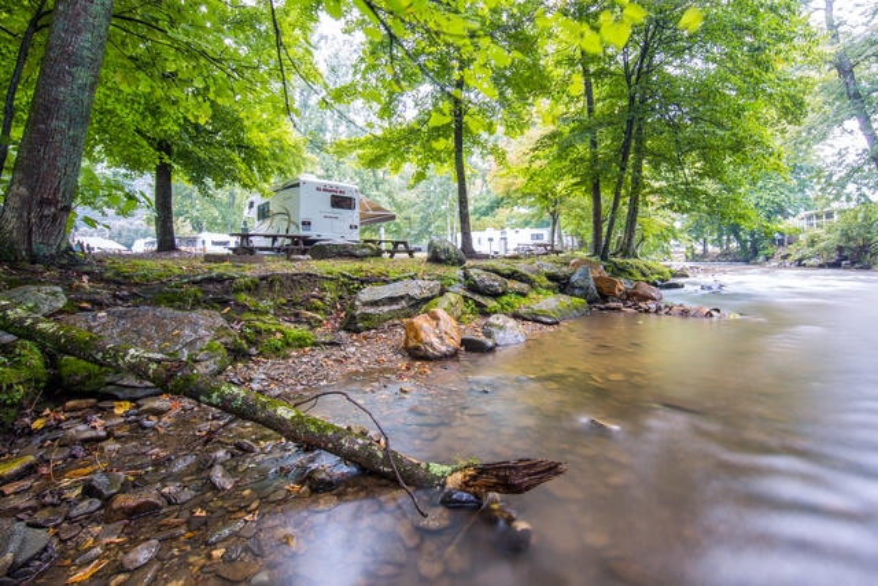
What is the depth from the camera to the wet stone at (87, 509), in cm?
179.1
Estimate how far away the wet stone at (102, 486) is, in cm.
190.9
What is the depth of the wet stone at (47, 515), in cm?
172.8
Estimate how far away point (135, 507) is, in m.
1.783
